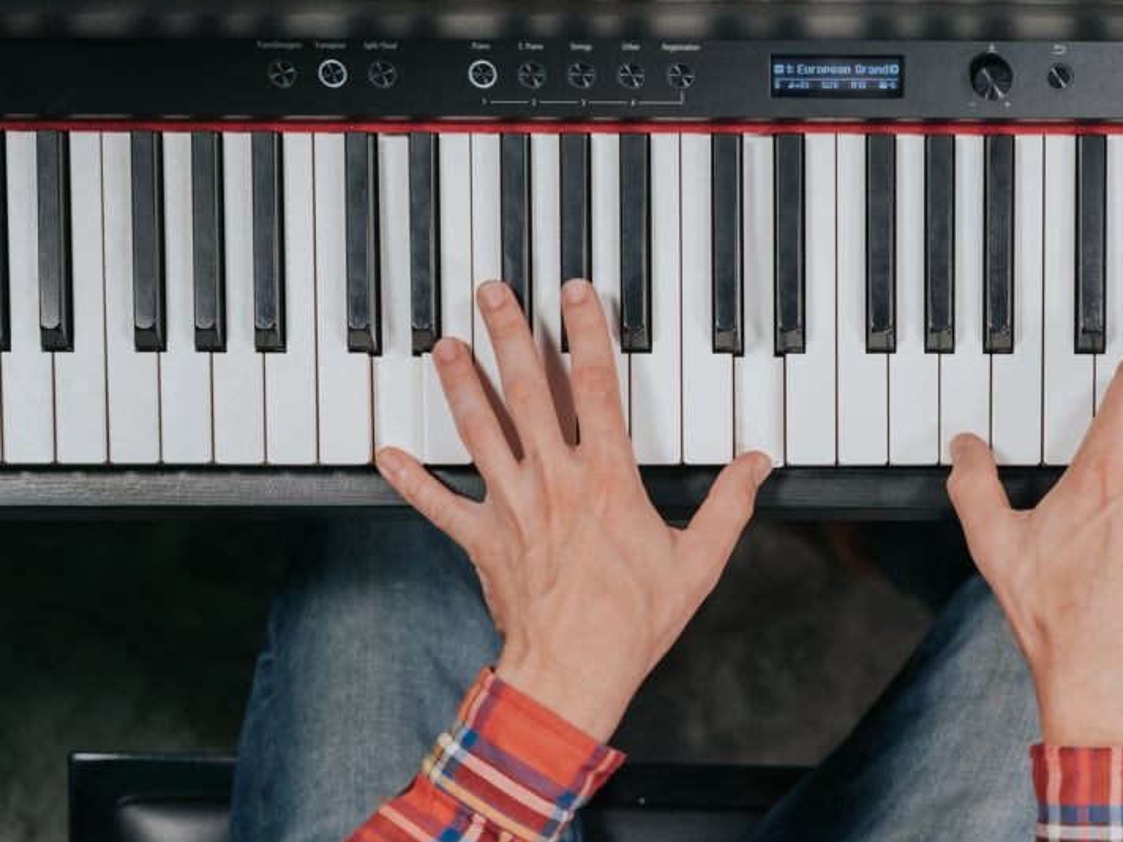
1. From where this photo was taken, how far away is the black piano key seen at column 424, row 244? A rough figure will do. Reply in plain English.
The distance from the camera to the black piano key seen at column 424, row 244 comes out to 899 mm.
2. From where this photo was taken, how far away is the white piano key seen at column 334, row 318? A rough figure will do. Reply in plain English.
The distance from the camera to the white piano key seen at column 334, row 318 comes out to 905 mm.
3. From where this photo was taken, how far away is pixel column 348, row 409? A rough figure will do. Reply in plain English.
The distance from the camera to pixel column 348, row 409 comes out to 905 mm.
